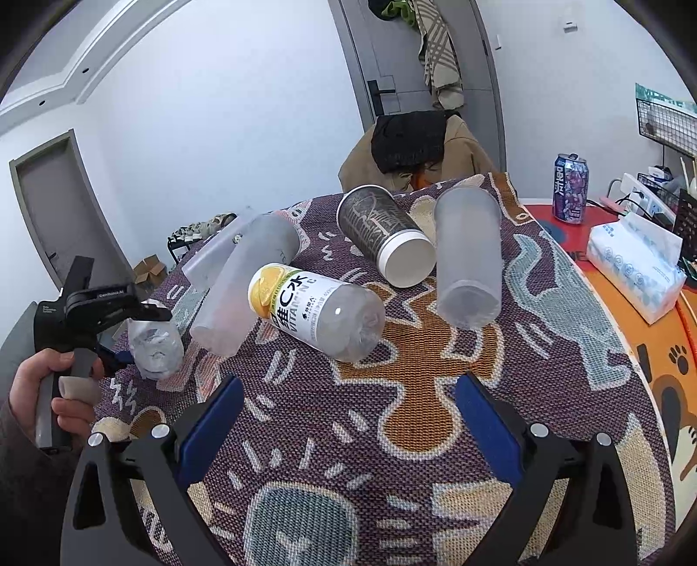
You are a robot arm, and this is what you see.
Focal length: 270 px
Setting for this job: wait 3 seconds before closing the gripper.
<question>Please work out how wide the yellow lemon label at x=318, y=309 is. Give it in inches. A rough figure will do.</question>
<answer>roughly 2 inches</answer>
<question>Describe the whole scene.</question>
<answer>Several bottles and cup-like containers lie on a patterned cloth in a white-walled room with grey doors. A hand on the left holds a black gripper tool by a clear plastic object, and two open jaws with blue pads reach in from the bottom. On the right, a purple can and a tissue pack sit on a colourful tabletop, and clothes are draped over a chair at the back.</answer>
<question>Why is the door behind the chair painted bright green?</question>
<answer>It isn't green; that door is grey.</answer>
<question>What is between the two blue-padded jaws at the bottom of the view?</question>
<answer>Nothing; the jaws are open and empty.</answer>
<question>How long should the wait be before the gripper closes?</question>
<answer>3 seconds</answer>
